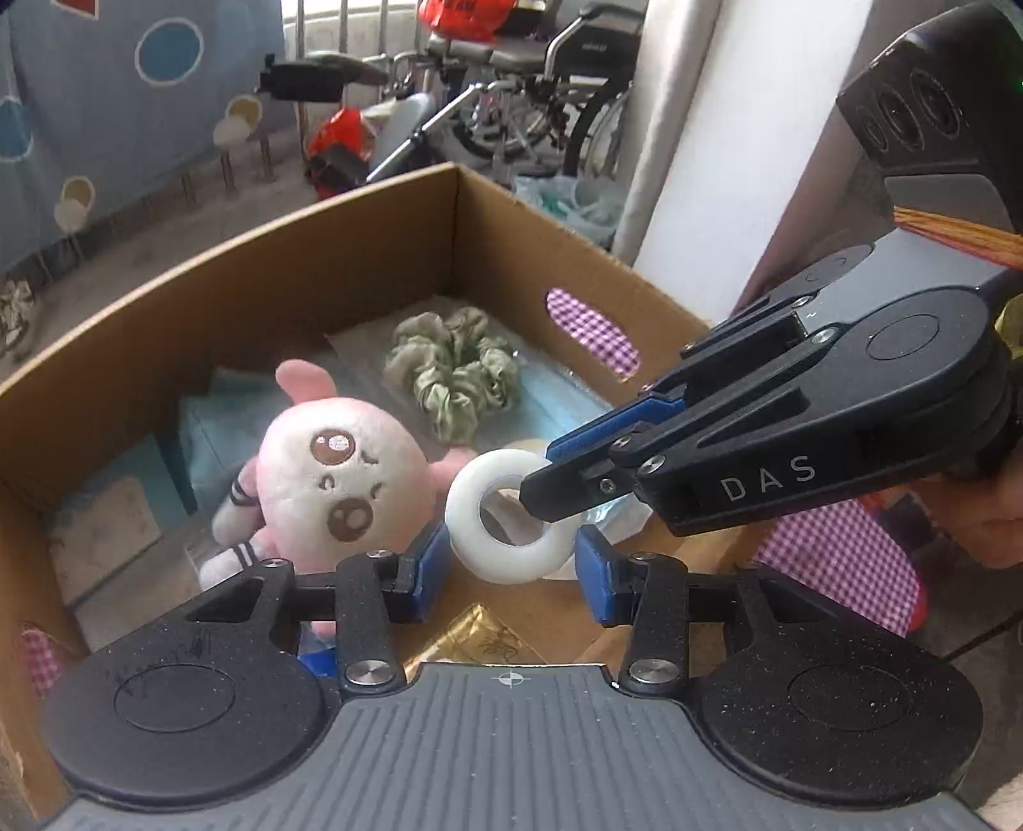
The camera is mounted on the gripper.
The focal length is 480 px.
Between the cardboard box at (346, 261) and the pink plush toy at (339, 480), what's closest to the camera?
the pink plush toy
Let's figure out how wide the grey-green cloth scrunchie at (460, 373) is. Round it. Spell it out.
seven centimetres
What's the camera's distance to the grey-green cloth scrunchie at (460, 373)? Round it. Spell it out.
twenty-six centimetres
